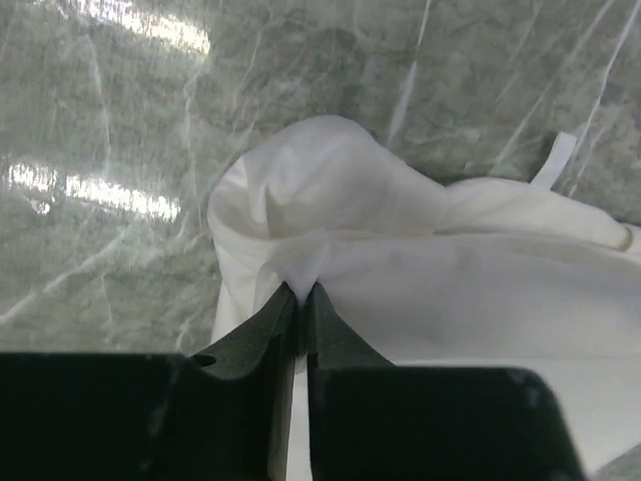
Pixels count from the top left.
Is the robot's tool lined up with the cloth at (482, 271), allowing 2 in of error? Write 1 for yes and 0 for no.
0

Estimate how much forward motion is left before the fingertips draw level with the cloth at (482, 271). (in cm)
About 3.1 cm along the axis.

